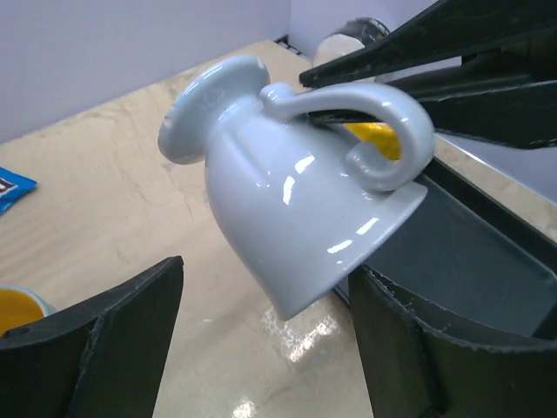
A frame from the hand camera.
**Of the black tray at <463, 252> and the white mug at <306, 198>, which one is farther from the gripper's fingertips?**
The black tray

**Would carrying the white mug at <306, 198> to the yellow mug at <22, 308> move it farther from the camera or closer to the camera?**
Farther

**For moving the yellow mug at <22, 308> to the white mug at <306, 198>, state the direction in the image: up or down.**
Up

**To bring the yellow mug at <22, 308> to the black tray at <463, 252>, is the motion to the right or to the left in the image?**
Right

